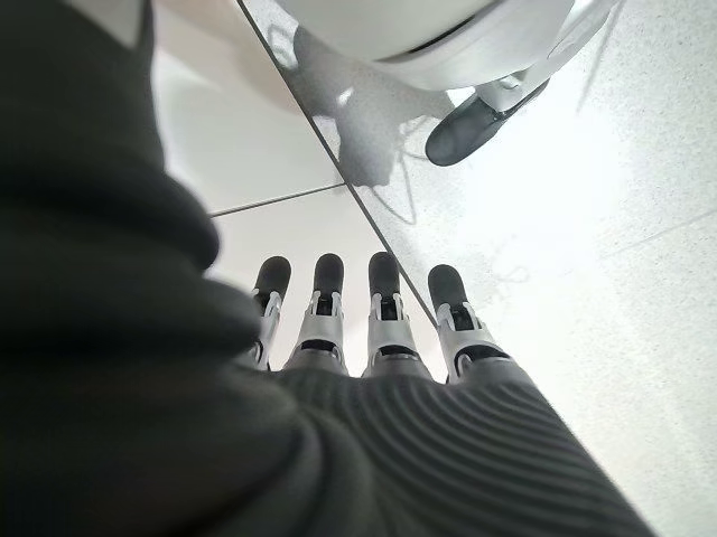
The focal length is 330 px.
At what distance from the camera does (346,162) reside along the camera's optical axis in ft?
1.761

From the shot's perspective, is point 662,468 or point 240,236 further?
point 662,468

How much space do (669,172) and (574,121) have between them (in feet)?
0.452

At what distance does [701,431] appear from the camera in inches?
18.54

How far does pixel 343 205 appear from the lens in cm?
43.3

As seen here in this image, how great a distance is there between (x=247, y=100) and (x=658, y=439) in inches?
29.37

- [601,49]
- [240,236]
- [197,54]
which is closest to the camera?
[240,236]

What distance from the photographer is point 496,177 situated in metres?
0.493

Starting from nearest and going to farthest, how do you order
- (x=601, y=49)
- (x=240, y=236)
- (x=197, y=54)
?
(x=240, y=236)
(x=197, y=54)
(x=601, y=49)

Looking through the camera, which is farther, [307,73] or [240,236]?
[307,73]

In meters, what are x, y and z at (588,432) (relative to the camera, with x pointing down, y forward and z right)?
(0.257, 0.520, 0.410)

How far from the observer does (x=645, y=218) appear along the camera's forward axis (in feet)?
1.475

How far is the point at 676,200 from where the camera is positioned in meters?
0.432

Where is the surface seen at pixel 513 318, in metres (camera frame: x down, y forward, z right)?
(0.077, 0.534, 0.296)

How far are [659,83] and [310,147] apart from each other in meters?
0.442

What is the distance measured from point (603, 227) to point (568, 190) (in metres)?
0.072

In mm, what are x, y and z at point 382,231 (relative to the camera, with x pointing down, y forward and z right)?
(-65, 551, 89)

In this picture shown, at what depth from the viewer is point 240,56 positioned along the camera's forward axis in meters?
0.393

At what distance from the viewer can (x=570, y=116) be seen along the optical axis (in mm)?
446

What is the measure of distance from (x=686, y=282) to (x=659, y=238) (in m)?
0.073

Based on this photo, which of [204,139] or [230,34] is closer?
[204,139]

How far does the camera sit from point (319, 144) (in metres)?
0.470

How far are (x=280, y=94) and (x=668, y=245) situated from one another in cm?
56.3
